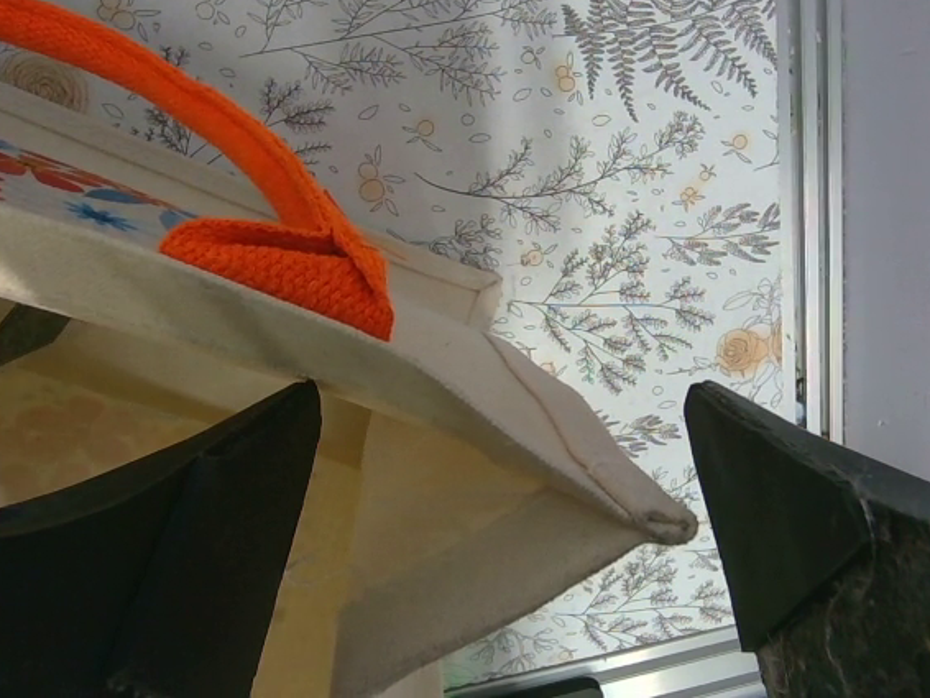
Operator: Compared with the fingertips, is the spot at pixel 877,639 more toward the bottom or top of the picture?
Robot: bottom
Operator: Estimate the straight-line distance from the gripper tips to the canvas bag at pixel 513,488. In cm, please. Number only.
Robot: 2.2
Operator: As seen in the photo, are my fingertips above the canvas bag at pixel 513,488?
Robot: yes
